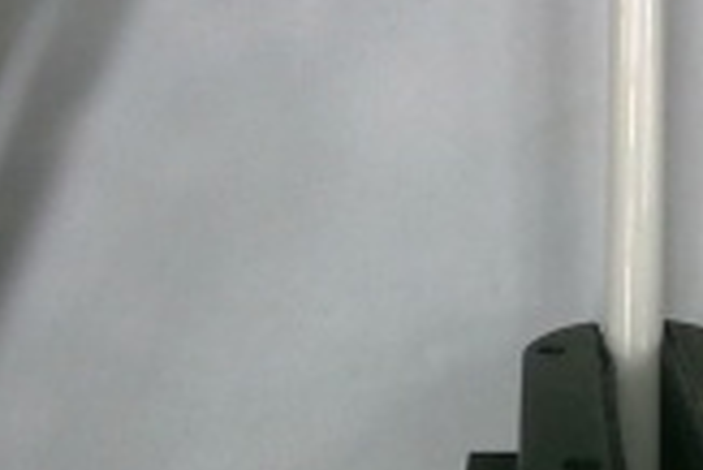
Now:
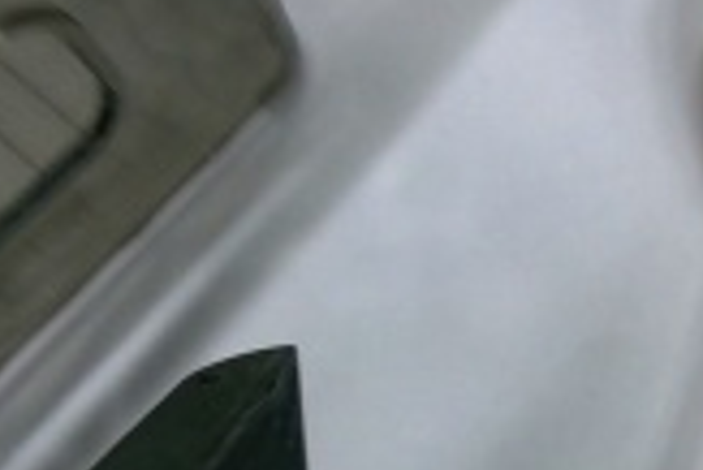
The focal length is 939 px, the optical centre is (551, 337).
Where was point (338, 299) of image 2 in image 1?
[166, 169]
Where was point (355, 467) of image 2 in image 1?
[262, 394]
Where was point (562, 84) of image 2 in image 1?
out of view
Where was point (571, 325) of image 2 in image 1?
[502, 110]
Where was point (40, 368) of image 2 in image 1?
out of view
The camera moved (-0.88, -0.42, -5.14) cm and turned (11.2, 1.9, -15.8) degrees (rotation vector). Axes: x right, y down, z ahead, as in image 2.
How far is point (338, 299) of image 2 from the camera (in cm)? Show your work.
In image 1: (166, 169)
Lens distortion: small
With the camera's turn undone = (166, 169) rotated by (-11.2, -1.9, 15.8) degrees = (175, 250)
Shift in x = 175 - 338 = -163 px
Pixels from centre = 175 - 551 = -376 px
Depth = (focal length * move right - pixels from centre * move ahead) / shift = (939 * (-0.88) - (-376) * (-5.14)) / (-163) = (-826.32 - 1932.64) / (-163) = -2758.96 / (-163) = 16.9 cm
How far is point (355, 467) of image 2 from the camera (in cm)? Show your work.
In image 1: (262, 394)
Lens distortion: small
With the camera's turn undone = (262, 394) rotated by (-11.2, -1.9, 15.8) degrees = (190, 493)
Shift in x = 190 - 355 = -165 px
Pixels from centre = 190 - 551 = -361 px
Depth = (focal length * move right - pixels from centre * move ahead) / shift = (939 * (-0.88) - (-361) * (-5.14)) / (-165) = (-826.32 - 1855.54) / (-165) = -2681.86 / (-165) = 16.3 cm
